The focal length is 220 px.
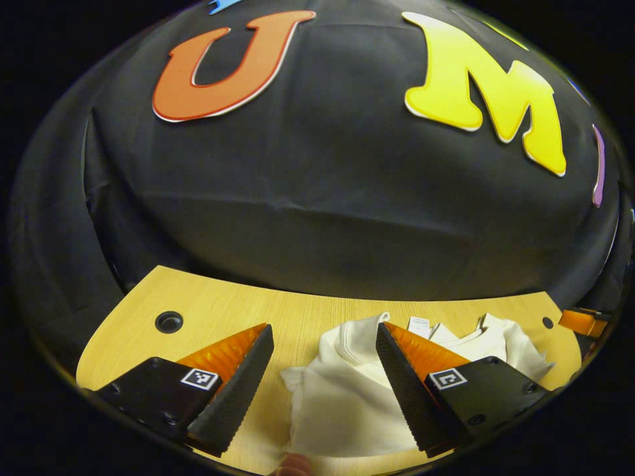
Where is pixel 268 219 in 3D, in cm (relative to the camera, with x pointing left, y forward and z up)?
(7.3, 31.0, 3.2)

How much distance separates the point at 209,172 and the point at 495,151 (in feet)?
1.456

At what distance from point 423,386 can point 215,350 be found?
4.28 inches

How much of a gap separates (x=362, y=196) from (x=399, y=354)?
23.0 centimetres

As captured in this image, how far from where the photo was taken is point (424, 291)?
1.195ft

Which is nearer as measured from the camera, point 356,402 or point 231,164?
point 356,402

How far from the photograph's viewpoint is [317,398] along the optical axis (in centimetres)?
18.8

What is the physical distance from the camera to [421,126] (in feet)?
0.723

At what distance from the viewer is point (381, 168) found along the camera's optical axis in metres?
0.256

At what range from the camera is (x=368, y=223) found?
29.7cm

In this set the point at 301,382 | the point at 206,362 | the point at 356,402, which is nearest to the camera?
the point at 206,362

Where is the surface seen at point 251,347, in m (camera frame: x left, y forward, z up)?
(0.041, 0.106, -0.073)

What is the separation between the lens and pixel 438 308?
1.202ft

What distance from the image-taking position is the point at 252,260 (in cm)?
35.9

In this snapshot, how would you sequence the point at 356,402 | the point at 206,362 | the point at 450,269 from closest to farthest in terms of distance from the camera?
the point at 206,362 < the point at 356,402 < the point at 450,269

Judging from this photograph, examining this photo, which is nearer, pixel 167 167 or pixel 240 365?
pixel 240 365

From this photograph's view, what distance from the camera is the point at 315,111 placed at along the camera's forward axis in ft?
0.750

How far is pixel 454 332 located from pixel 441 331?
4.2 cm

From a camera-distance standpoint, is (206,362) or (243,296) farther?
(243,296)

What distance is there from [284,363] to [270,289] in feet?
0.551

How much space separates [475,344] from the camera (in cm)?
26.2

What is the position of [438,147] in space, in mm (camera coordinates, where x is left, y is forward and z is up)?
(-163, 231, 143)

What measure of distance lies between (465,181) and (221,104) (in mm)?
378
